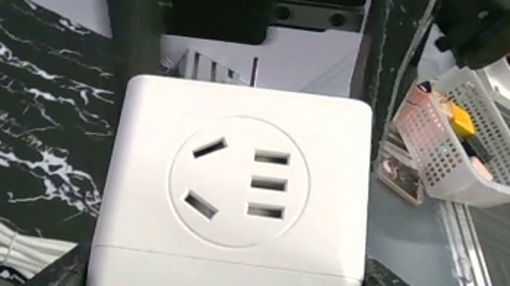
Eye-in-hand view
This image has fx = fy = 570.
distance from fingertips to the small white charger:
3 cm.
